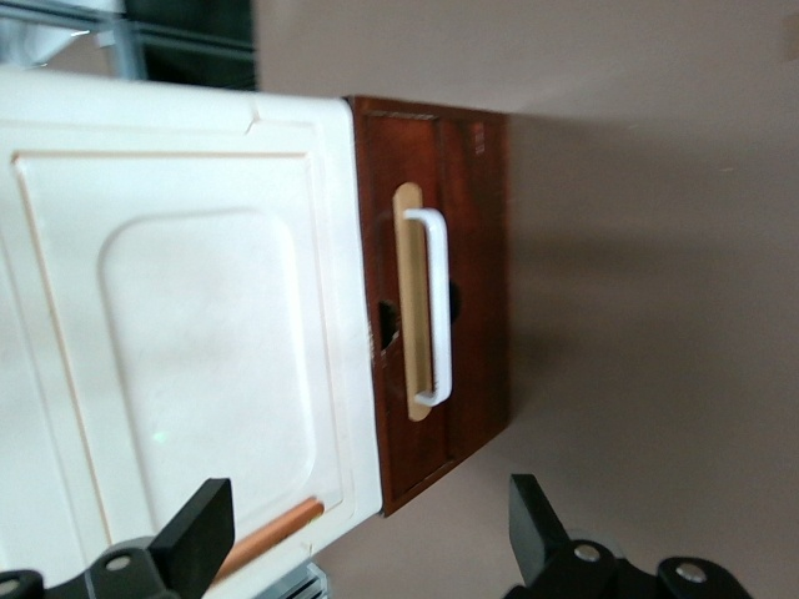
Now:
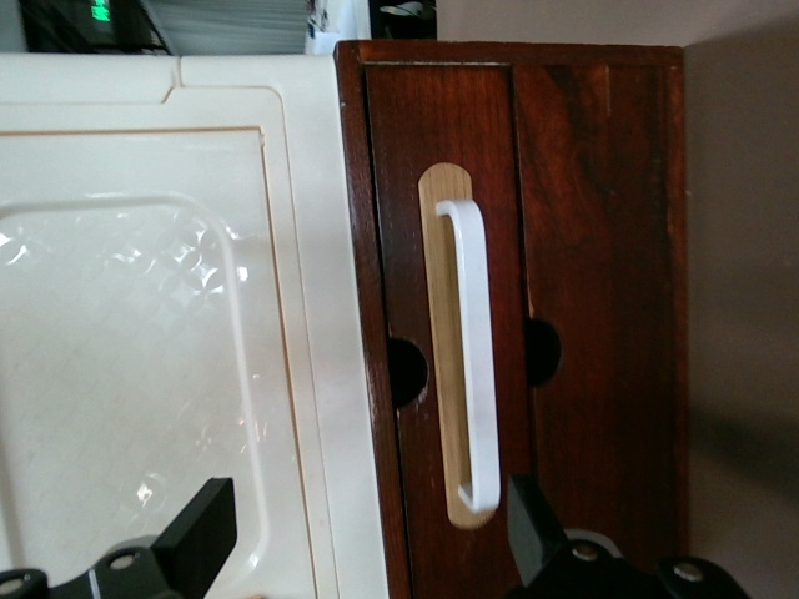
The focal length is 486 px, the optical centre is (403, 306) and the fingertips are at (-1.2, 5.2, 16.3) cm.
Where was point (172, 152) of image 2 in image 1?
[252, 172]
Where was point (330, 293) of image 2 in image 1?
[348, 275]
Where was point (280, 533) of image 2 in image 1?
[321, 449]
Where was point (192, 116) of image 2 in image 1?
[265, 144]
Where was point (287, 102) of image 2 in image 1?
[323, 136]
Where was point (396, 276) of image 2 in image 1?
[381, 260]
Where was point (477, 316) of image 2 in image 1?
[440, 284]
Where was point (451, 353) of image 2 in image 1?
[411, 308]
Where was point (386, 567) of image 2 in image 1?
[378, 458]
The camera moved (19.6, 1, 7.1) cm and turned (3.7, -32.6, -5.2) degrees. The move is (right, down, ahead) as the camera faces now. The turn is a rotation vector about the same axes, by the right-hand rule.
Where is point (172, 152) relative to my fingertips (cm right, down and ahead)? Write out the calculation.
In image 1: (252, 172)
Lens distortion: small
Corrected for the turn = (252, 172) rotated by (-3.7, 32.6, 5.2) degrees = (547, 206)
Shift in x = 547 − 172 = 375 px
Pixels from centre = 547 − 403 = 144 px
Depth = (focal length × move right − pixels from centre × move ahead) / shift = (486 × 19.6 − 144 × 7.1) / 375 = (9525.6 − 1022.4) / 375 = 8503.2 / 375 = 22.7 cm
Right of the camera = (x − centre x) × depth / focal length = (172 − 403) × 22.7 / 486 = -10.8 cm
Down from the camera = (y − centre y) × depth / focal length = (152 − 306) × 22.7 / 486 = -7.2 cm
From the fingertips = (right, down, depth) − fingertips = (-10.8, -7.2, 22.7) − (-1.2, 5.2, 16.3) = (-9.6, -12.4, 6.4) cm
Between the fingers? no
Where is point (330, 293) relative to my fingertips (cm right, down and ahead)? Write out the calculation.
In image 1: (348, 275)
Lens distortion: small
Corrected for the turn = (348, 275) rotated by (-3.7, 32.6, 5.2) degrees = (643, 314)
Shift in x = 643 − 330 = 313 px
Pixels from centre = 643 − 403 = 240 px
Depth = (focal length × move right − pixels from centre × move ahead) / shift = (486 × 19.6 − 240 × 7.1) / 313 = (9525.6 − 1704) / 313 = 7821.6 / 313 = 25.0 cm
Right of the camera = (x − centre x) × depth / focal length = (330 − 403) × 25.0 / 486 = -3.8 cm
Down from the camera = (y − centre y) × depth / focal length = (293 − 306) × 25.0 / 486 = -0.7 cm
From the fingertips = (right, down, depth) − fingertips = (-3.8, -0.7, 25.0) − (-1.2, 5.2, 16.3) = (-2.6, -5.9, 8.7) cm
Between the fingers? no
